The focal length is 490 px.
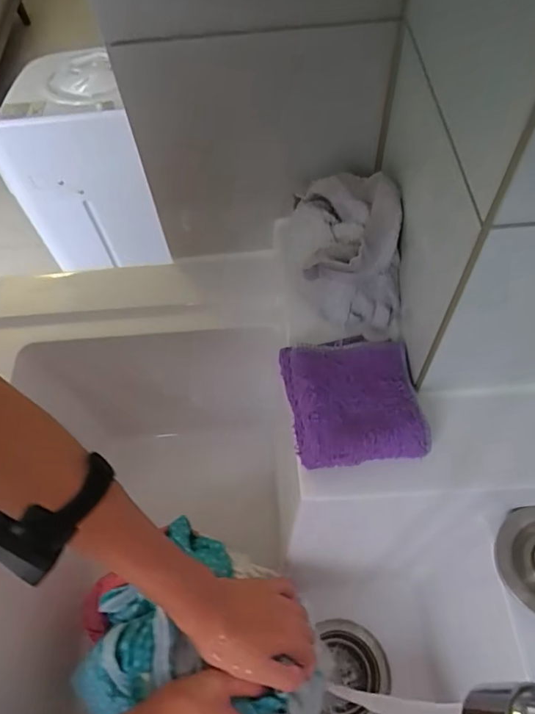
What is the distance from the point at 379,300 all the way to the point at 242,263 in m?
0.176

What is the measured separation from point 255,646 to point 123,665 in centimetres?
11.6

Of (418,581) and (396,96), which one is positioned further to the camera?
(418,581)

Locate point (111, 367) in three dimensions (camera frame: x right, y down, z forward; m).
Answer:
(-0.178, 0.013, 0.563)

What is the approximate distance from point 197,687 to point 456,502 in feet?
0.829

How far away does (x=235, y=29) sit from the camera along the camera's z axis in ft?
1.205

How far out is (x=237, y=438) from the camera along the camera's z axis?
2.252 ft

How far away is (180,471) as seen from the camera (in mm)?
715

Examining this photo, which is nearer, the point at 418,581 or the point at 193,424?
the point at 418,581

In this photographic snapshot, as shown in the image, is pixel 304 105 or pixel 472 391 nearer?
pixel 472 391

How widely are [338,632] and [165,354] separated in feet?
1.217

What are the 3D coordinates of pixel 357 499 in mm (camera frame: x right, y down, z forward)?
(68, 107, 368)

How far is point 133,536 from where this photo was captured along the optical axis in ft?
1.210

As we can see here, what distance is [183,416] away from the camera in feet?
2.085

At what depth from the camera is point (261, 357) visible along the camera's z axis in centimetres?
56.0

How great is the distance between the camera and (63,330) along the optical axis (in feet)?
1.732

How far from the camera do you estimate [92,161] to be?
0.779 m

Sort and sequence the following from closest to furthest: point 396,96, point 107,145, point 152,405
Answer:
point 396,96 < point 152,405 < point 107,145

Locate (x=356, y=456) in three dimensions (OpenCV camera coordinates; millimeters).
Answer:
(65, 73, 357)

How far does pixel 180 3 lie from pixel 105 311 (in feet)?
1.413

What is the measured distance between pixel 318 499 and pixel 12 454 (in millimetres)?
213

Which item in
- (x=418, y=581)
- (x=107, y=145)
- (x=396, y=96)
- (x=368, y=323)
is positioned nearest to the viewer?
(x=368, y=323)

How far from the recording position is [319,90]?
1.482ft
